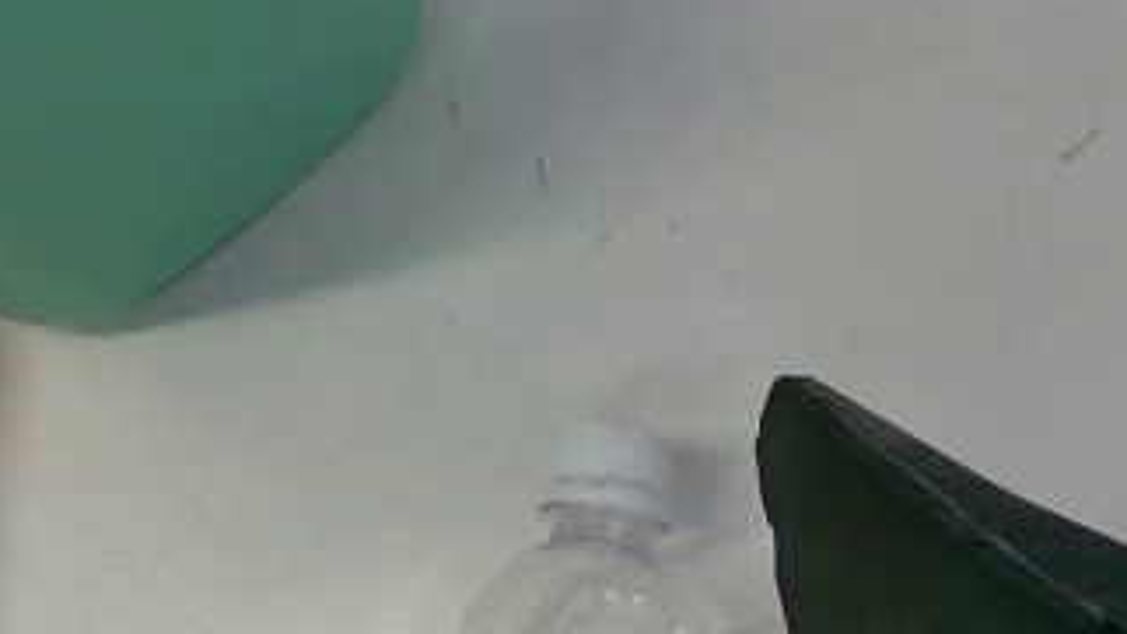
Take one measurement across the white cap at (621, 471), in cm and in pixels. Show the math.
True size ≈ 2.8 cm
Edges: (556, 464), (670, 477)
Size in pixels = √((670 - 556)² + (477 - 464)²) = 115 px
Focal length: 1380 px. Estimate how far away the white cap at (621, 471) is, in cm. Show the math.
Depth = focal length · true size / size in pixels = 1380 · 2.8 / 115 = 33.6 cm
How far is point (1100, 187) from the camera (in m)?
0.363
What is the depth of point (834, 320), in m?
0.371
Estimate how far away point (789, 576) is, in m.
0.139
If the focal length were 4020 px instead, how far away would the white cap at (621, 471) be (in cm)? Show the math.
Depth = focal length · true size / size in pixels = 4020 · 2.8 / 115 = 97.9 cm
